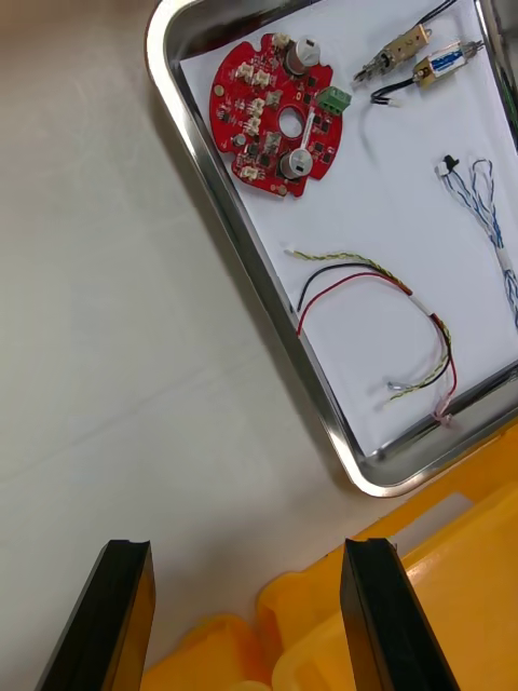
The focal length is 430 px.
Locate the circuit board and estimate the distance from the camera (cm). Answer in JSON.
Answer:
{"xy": [243, 102], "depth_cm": 25.8}

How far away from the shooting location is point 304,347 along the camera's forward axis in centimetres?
30.3

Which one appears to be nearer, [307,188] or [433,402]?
[307,188]

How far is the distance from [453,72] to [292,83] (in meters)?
0.125

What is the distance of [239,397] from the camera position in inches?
11.90

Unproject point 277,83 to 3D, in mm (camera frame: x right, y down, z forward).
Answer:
(17, -163, 263)

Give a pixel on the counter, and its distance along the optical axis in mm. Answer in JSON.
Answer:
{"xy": [108, 324], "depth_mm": 272}

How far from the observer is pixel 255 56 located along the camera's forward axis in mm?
256

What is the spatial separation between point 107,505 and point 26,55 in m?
0.281

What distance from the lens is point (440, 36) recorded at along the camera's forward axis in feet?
0.957

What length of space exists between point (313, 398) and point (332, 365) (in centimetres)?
3.0

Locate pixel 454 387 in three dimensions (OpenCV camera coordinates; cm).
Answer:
(16.5, 3.4, 34.1)

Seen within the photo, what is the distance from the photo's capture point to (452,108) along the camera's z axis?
303mm

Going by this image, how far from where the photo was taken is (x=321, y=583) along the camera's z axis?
31.6cm

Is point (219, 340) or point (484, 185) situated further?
point (484, 185)

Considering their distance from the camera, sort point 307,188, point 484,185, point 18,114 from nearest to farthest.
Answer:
point 18,114 < point 307,188 < point 484,185

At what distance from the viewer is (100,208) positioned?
26.2 cm

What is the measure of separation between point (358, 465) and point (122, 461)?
16.9cm

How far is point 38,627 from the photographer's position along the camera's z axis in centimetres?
29.1
